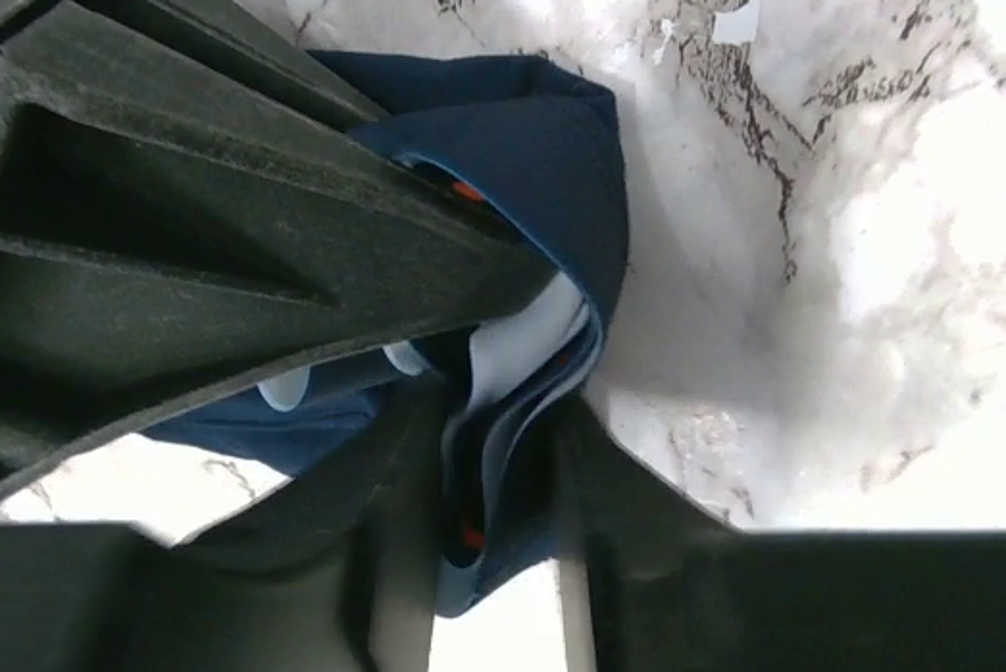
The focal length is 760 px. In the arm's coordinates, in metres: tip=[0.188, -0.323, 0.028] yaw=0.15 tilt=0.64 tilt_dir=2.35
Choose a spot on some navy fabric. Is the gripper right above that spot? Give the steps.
Navy fabric: pixel (518, 128)
Spot straight below the gripper: (532, 369)
Gap right in the image ≈ 0.008 m
Gap up in the image ≈ 0.055 m
Image right, in the arm's axes = (cos(yaw), sin(yaw)) = (cos(0.15), sin(0.15)) = (0.989, 0.149)
Image up, in the arm's axes = (-sin(yaw), cos(yaw)) = (-0.149, 0.989)
Move = gap right · image right + gap up · image up = 0.008 · (0.989, 0.149) + 0.055 · (-0.149, 0.989) = (0.000, 0.056) m
Target = tip + move = (0.188, -0.323) + (0.000, 0.056) = (0.188, -0.267) m
Length of the move = √(0.000² + 0.056²) = 0.056 m
Lined up (within 0.02 m)? 0.056 ≥ 0.02, so no
